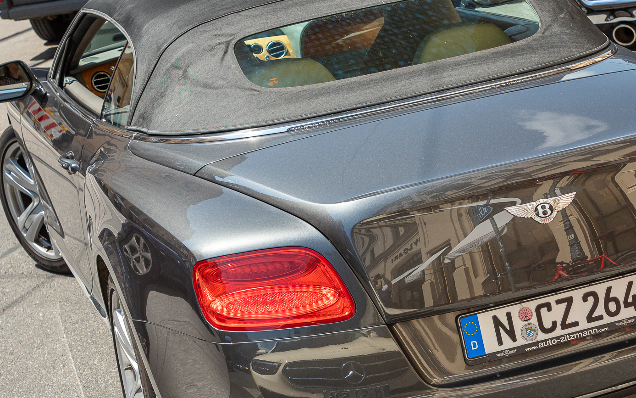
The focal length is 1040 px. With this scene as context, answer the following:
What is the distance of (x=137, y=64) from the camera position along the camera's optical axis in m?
3.40

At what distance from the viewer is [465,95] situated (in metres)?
2.87

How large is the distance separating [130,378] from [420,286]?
51.2 inches

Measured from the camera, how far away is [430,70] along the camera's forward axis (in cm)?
304

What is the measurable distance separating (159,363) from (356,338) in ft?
2.00

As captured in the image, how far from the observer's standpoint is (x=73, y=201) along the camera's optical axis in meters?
3.76

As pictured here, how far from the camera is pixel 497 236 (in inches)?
94.7

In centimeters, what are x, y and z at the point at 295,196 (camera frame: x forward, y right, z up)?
(250, -5, 0)

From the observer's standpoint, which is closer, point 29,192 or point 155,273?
point 155,273

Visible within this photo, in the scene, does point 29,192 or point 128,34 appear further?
point 29,192

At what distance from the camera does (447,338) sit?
2436 mm

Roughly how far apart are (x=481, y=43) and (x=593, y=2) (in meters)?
3.26

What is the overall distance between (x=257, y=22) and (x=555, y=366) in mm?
1465

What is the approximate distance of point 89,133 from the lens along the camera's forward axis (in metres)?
3.64

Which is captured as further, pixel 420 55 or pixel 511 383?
pixel 420 55

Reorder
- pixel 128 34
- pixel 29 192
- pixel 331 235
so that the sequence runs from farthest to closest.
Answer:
pixel 29 192
pixel 128 34
pixel 331 235

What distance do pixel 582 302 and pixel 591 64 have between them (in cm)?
86

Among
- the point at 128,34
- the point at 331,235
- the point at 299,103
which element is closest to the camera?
the point at 331,235

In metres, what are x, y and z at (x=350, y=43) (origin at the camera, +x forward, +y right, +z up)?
(3.20, 0.10, 0.47)

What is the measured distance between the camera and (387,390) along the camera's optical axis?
2.45 metres

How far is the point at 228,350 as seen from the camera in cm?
250

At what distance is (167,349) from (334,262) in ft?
1.85

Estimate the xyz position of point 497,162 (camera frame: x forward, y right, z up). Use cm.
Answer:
(244, 42, 9)
